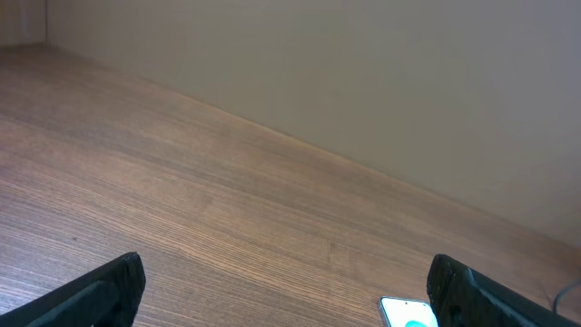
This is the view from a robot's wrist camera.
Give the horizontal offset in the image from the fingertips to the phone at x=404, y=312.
right by 126 millimeters

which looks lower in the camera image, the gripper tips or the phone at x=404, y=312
the phone at x=404, y=312

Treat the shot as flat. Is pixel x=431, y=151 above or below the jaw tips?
above

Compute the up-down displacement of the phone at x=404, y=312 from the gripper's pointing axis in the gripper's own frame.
down by 217 millimeters

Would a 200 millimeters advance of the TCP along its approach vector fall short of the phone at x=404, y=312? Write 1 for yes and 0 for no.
0

